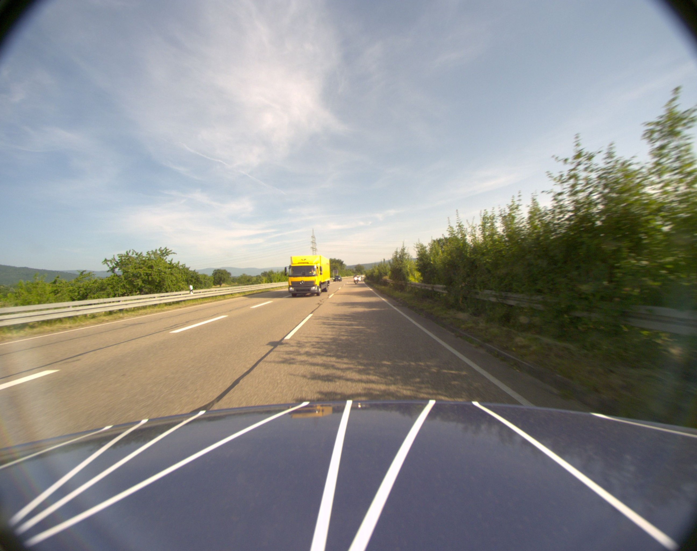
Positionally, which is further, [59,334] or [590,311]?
[59,334]

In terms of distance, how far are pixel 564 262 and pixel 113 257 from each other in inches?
1496

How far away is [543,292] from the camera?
445cm

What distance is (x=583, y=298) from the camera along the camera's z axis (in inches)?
147

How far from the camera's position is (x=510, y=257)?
5867 mm

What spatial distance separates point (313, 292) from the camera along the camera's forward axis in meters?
18.6

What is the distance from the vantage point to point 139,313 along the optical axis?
39.9ft

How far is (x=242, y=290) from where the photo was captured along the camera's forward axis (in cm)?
2296

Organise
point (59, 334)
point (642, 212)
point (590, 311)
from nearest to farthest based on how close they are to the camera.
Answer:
point (642, 212)
point (590, 311)
point (59, 334)

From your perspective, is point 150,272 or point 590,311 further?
point 150,272

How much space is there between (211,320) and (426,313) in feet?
28.9

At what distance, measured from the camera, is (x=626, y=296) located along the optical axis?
3.33 m

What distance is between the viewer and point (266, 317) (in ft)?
34.4

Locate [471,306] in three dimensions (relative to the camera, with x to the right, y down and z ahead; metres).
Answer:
(3.47, 0.80, 6.98)

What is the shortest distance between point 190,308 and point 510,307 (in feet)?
52.2

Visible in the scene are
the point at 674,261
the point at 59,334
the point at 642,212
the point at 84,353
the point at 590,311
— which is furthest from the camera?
the point at 59,334

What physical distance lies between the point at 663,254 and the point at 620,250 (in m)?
0.60

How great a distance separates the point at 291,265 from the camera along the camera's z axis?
2020cm

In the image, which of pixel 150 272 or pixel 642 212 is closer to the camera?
pixel 642 212

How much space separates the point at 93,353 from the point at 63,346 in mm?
1802

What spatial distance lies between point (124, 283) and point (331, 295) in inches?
884

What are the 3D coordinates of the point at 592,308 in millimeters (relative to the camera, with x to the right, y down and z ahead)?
(3596, 450, 3625)

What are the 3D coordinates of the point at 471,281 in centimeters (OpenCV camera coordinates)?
(378, 8, 760)
